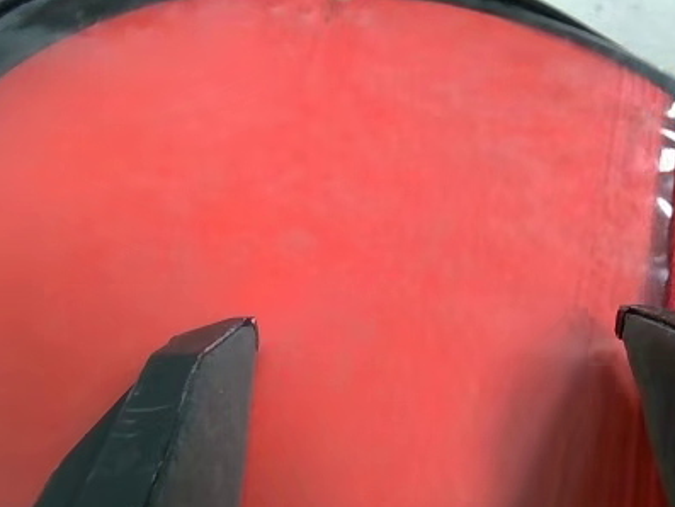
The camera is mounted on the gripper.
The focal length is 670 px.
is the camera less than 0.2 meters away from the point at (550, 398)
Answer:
yes
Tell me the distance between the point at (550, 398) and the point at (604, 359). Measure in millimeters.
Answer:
~13 millimeters
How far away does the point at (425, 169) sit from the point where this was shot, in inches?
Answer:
~5.4 inches
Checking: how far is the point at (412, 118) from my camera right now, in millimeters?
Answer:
~146 millimeters
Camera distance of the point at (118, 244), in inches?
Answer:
~4.8 inches
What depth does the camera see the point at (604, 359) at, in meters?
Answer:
~0.112 meters
